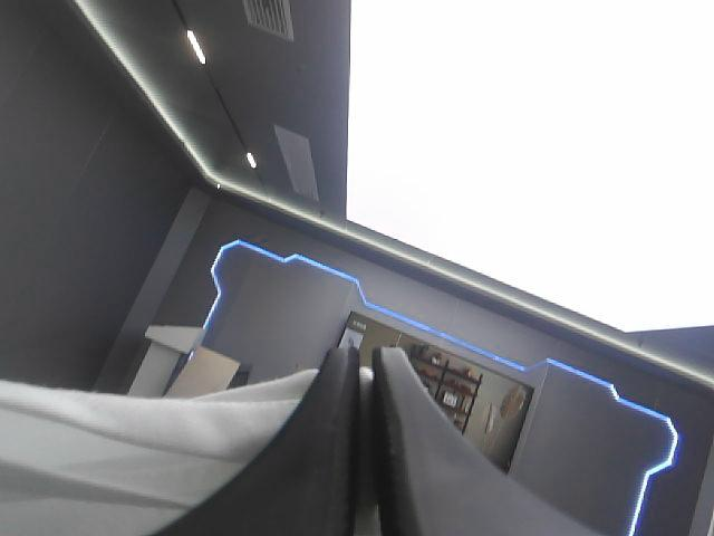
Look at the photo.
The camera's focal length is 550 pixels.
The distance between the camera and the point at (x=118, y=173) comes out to 4.6 m.
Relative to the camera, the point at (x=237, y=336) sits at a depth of 5.7 m.
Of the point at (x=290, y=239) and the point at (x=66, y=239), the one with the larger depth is the point at (x=290, y=239).
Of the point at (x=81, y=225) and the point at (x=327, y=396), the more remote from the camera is the point at (x=81, y=225).
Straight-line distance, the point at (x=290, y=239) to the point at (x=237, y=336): 1.2 m.
